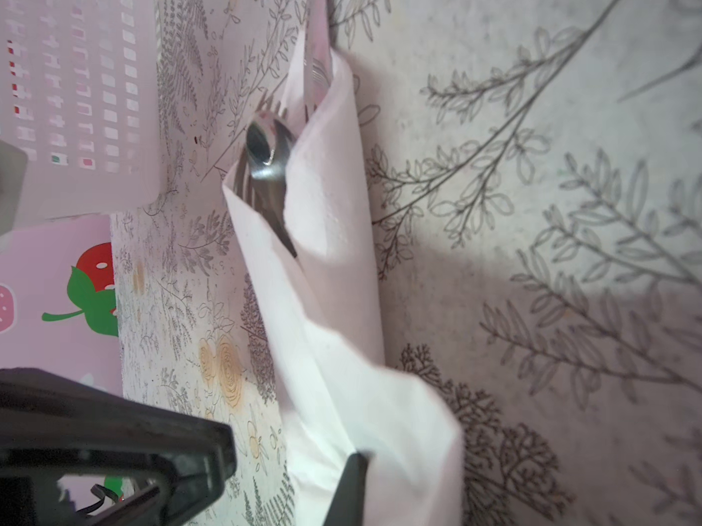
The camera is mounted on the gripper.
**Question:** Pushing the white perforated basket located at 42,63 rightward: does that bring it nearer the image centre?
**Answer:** yes

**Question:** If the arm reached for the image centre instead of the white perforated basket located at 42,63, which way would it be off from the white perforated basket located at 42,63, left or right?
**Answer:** right

